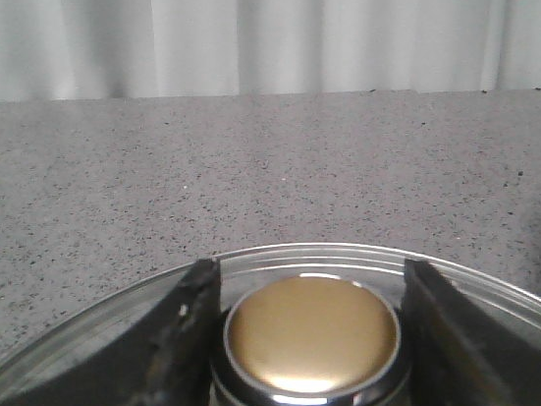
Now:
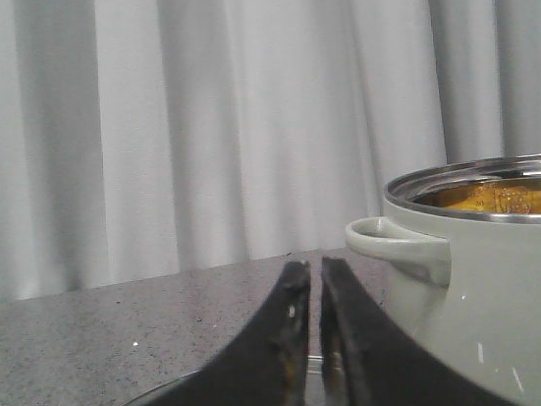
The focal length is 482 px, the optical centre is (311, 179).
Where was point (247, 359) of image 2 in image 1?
on the gripper
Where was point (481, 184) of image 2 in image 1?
out of view
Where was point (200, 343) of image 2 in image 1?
[266, 202]
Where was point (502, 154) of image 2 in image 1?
out of view
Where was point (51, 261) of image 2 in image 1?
[88, 58]
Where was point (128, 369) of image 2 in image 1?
[175, 223]
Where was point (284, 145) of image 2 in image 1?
out of view
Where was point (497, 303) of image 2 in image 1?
out of view
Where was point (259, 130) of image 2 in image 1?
out of view
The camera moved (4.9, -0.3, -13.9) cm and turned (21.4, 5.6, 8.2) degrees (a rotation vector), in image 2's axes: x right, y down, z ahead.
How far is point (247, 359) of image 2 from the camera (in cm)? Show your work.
Same point in image 1: it moves with the camera, so can't triangulate
Estimated depth ≈ 6.9 cm
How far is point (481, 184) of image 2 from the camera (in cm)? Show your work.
Same point in image 1: out of view, so can't triangulate
Estimated depth ≈ 42.8 cm
